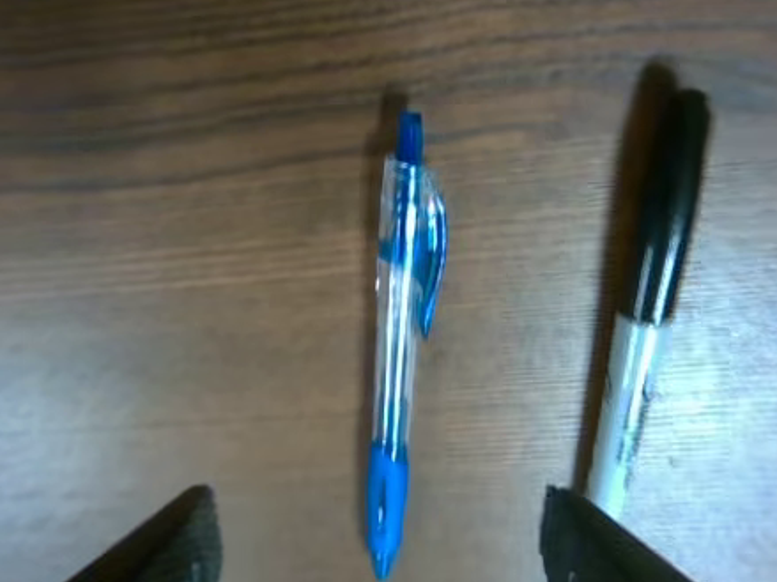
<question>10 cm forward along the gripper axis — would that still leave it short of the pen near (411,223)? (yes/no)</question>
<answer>No</answer>
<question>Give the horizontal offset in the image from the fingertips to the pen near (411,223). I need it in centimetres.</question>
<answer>0.6 right</answer>
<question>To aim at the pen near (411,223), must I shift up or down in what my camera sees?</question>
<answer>up</answer>
